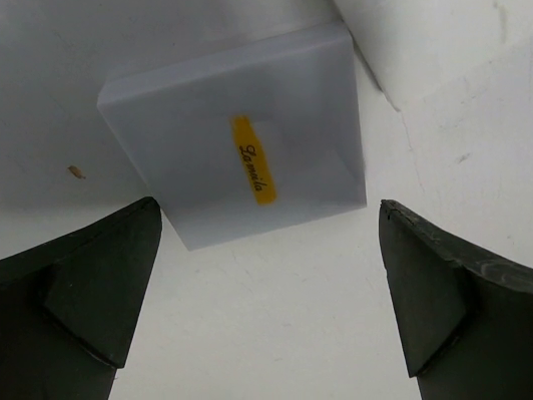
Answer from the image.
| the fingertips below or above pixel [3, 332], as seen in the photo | above |
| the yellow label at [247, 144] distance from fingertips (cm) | 3.3 |
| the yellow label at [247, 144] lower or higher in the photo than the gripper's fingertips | higher |
